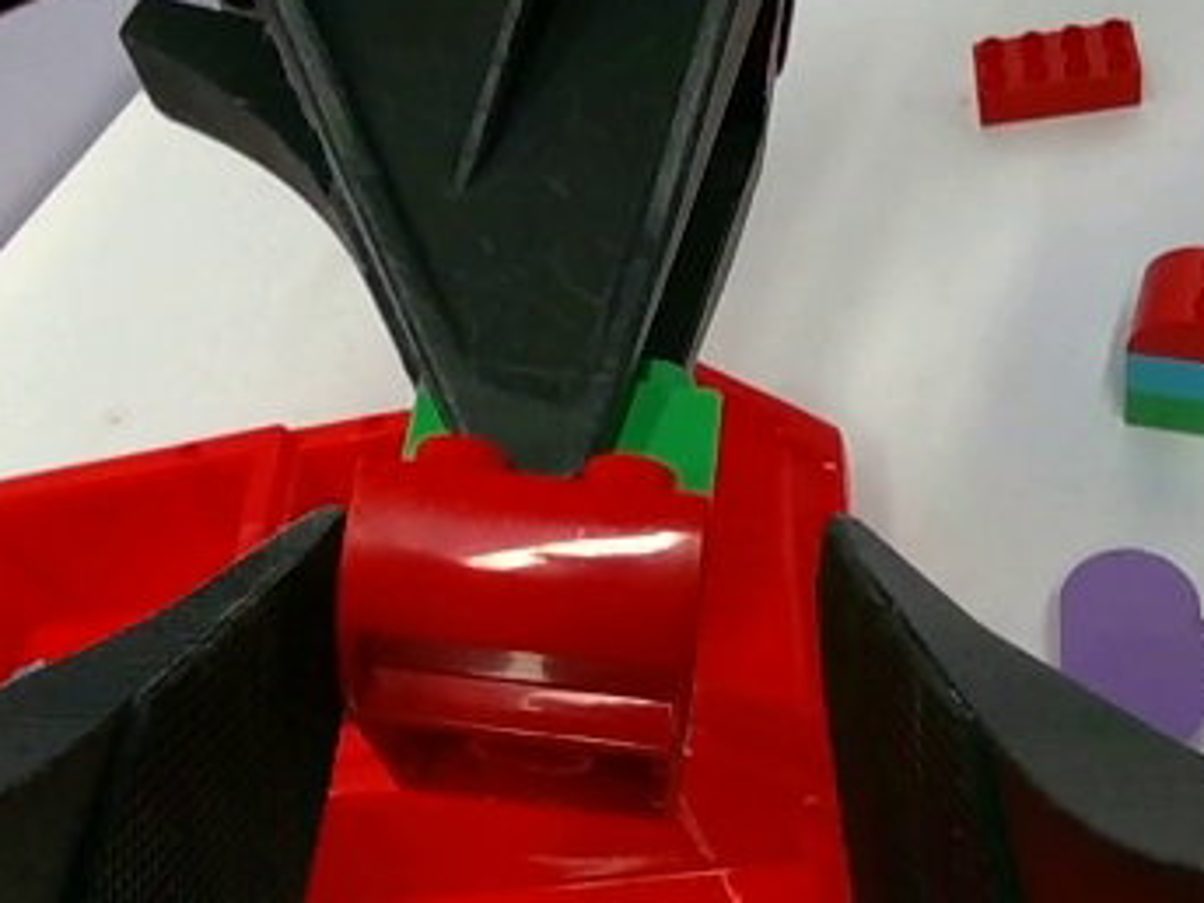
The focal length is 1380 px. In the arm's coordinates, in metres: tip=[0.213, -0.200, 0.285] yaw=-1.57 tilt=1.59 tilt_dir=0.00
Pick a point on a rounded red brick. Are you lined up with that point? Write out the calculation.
Rounded red brick: at (519, 617)
Going straight down, the gripper lands at: (581, 542)
Offset right in the image ≈ 0.001 m
Offset up in the image ≈ -0.021 m
Image right, in the arm's axes = (cos(yaw), sin(yaw)) = (cos(-1.57), sin(-1.57)) = (0.001, -1.000)
Image up, in the arm's axes = (-sin(yaw), cos(yaw)) = (1.000, 0.001)
Move = offset right × image right + offset up × image up = 0.001 × (0.001, -1.000) + (-0.021) × (1.000, 0.001) = (-0.021, -0.001) m
Target = tip + move = (0.213, -0.200) + (-0.021, -0.001) = (0.192, -0.201) m
Distance to move = √((-0.021)² + (-0.001)²) = 0.021 m
Lined up (within 0.02 m)? 0.021 ≥ 0.02, so no
